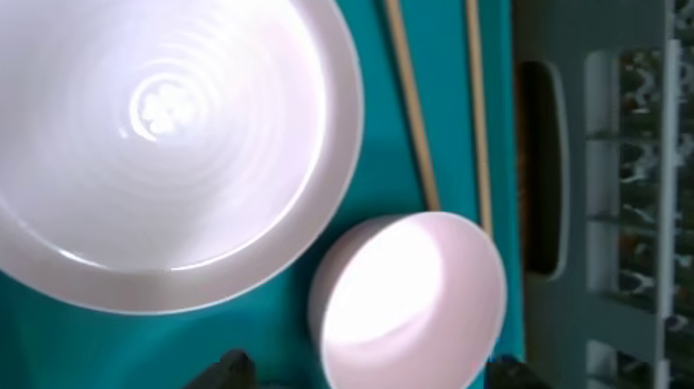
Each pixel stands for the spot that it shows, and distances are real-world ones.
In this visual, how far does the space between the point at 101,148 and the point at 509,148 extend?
0.775 ft

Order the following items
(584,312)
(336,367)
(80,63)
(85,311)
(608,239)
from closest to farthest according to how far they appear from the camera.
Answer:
1. (80,63)
2. (85,311)
3. (336,367)
4. (608,239)
5. (584,312)

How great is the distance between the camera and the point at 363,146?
29.5cm

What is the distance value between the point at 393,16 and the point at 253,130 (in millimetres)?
99

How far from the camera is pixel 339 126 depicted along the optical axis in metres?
0.273

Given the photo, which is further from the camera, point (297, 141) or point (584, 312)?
point (584, 312)

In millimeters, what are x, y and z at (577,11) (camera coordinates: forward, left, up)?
(293, -136, 108)

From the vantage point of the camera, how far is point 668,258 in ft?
0.924

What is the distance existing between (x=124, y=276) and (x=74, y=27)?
11.3 centimetres

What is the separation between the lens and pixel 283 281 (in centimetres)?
28.8

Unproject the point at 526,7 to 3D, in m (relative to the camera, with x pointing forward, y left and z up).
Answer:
(0.323, -0.117, 0.121)

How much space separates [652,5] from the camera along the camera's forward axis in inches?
10.05

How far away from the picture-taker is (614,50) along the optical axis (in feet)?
0.920

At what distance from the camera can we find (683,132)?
415 mm

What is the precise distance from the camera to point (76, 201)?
0.234 m

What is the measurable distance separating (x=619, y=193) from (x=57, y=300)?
0.309 meters

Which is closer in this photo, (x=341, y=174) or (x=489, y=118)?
(x=341, y=174)

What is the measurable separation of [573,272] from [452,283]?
8.9 cm

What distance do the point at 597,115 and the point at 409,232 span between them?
13.4 cm

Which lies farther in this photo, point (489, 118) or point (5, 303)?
point (489, 118)

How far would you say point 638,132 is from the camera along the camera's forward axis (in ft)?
0.928

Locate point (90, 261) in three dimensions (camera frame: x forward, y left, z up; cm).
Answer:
(23.9, 11.7, -3.1)

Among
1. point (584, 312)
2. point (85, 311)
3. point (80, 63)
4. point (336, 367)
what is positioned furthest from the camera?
point (584, 312)
